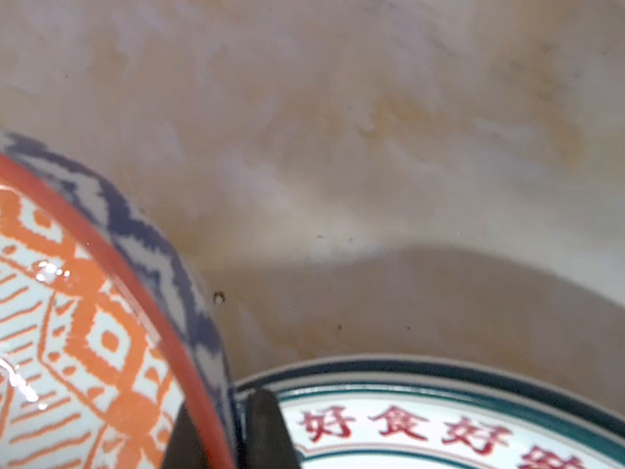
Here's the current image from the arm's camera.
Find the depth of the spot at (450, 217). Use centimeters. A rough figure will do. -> 14cm
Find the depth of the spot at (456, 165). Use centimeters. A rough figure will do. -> 13cm
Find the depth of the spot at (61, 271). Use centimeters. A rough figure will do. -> 13cm
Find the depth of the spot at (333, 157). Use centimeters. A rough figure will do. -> 14cm
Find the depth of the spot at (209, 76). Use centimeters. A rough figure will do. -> 13cm
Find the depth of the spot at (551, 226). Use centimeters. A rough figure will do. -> 14cm
